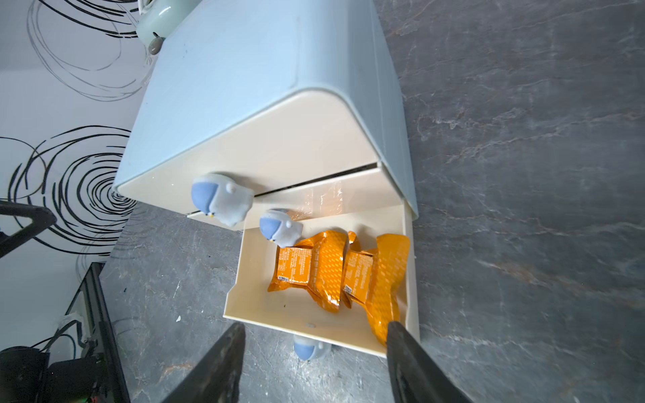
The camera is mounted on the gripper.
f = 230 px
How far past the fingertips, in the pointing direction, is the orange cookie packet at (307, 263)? 110 millimeters along the approach axis.
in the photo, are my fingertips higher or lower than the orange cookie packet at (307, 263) The fingertips are lower in the photo.
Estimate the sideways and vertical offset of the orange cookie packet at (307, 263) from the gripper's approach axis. It's 9 millimeters left and 63 millimeters down in the gripper's frame.
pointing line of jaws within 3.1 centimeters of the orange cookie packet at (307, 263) no
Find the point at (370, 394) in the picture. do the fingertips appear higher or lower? In the picture, the fingertips appear higher than the point at (370, 394).
